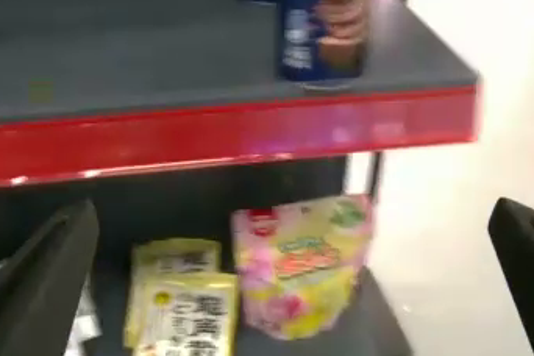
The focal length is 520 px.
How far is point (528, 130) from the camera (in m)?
2.08
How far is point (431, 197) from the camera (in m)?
1.76
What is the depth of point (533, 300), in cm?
10.8
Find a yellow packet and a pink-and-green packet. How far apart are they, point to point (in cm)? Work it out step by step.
Yellow packet: pixel (178, 336), depth ≈ 68.5 cm
Pink-and-green packet: pixel (299, 266), depth ≈ 63.5 cm
Difference in the image plane ≈ 18.3 cm
Depth difference = 68.5 - 63.5 = 5.0 cm
Distance = √(difference in the image plane² + depth difference²) = √(18.3² + 5.0²) = 19.0 cm
